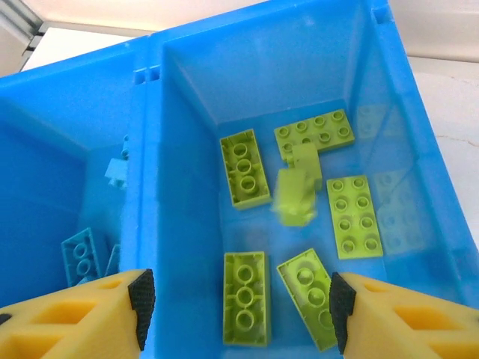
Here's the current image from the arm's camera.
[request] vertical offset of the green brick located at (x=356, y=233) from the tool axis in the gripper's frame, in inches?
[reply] It's 2.6in down in the gripper's frame.
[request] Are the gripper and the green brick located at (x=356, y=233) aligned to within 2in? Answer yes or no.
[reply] No
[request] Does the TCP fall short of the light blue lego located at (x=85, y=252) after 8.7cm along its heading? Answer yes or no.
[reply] Yes
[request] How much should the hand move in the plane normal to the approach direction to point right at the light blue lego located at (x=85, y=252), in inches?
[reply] Shift 5.5in to the left and 4.1in down.
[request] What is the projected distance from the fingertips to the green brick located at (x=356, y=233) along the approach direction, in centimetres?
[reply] I'd say 11.3cm.
